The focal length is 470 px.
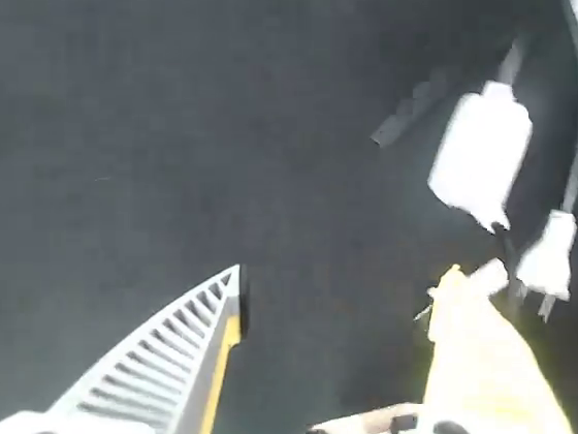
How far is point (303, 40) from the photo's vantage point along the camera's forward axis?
0.780 feet

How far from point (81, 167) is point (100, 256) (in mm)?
51

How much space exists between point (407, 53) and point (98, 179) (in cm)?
17.6

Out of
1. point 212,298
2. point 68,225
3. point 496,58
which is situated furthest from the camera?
point 68,225

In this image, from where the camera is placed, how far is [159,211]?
0.842 feet

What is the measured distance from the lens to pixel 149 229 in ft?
0.85

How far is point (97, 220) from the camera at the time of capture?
260mm

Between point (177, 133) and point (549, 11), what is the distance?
0.638 ft

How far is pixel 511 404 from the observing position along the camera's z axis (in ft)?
0.24

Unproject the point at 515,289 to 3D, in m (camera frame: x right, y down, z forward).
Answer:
(0.119, 0.038, 0.255)

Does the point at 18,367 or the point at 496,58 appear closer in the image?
the point at 496,58

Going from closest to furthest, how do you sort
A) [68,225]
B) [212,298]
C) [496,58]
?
[212,298] < [496,58] < [68,225]

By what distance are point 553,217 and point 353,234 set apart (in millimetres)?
101

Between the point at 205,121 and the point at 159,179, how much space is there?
0.04 meters

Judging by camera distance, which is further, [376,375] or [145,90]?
[376,375]

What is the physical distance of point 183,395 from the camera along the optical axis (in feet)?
0.28

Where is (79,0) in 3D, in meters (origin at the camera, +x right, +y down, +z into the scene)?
(-0.110, -0.113, 0.241)

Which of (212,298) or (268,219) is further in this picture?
(268,219)

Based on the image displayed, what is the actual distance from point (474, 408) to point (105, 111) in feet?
0.76

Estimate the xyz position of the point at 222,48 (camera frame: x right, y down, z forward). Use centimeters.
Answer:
(-3.4, -8.7, 24.0)

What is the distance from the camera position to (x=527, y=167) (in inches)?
9.57

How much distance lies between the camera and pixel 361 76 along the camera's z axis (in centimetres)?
23.9

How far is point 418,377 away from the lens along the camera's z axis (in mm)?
267
